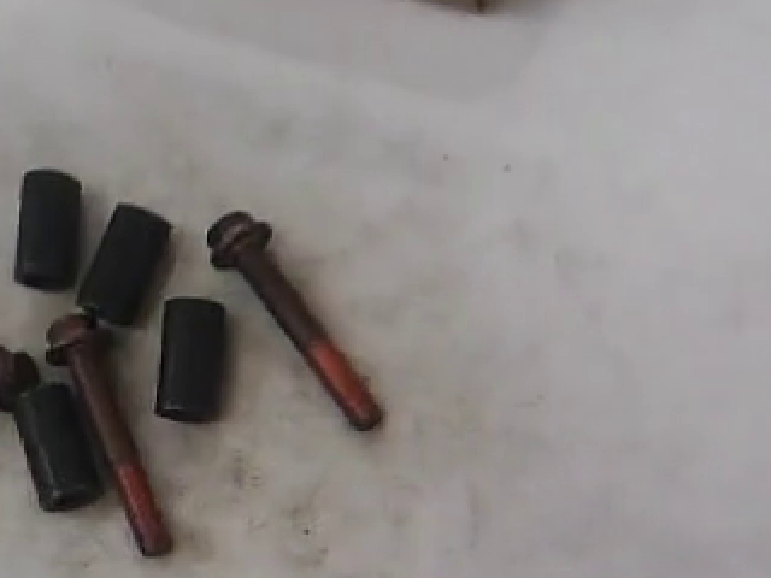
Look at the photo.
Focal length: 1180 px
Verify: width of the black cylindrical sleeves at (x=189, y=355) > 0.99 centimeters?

yep

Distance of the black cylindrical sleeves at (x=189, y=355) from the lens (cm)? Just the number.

33.1

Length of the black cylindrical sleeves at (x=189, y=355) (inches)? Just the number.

1.4

